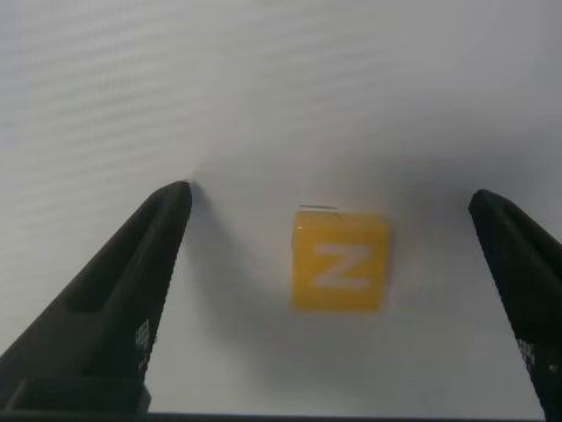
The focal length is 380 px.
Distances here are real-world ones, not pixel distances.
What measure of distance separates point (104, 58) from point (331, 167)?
76 mm

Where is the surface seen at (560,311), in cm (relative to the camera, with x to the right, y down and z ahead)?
(6.1, 2.2, 7.9)

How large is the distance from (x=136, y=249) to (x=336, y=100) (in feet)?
0.234

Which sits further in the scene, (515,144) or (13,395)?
(515,144)

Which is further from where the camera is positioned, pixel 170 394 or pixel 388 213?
pixel 170 394

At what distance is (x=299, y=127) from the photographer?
11.9cm

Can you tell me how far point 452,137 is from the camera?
118 mm

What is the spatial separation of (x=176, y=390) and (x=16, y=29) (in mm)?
137

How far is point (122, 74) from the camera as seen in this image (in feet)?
0.384

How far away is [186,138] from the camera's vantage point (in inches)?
4.81

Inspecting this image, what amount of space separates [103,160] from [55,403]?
0.082 metres

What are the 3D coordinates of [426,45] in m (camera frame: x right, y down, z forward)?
(0.043, -0.049, 0.110)

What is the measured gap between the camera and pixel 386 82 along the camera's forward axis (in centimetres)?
11.4

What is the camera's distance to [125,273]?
0.289 feet

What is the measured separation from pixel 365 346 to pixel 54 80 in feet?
0.457

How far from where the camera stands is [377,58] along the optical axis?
112mm

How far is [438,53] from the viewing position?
0.362 feet

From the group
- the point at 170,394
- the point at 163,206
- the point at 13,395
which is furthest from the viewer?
the point at 170,394

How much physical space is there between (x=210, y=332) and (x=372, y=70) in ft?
0.356

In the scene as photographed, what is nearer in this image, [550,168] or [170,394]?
[550,168]

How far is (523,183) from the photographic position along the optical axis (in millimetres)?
121

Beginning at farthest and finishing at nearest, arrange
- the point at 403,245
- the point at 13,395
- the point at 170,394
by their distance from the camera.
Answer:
the point at 170,394 > the point at 403,245 > the point at 13,395

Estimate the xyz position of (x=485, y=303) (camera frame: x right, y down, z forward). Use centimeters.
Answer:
(7.6, 3.4, 13.6)
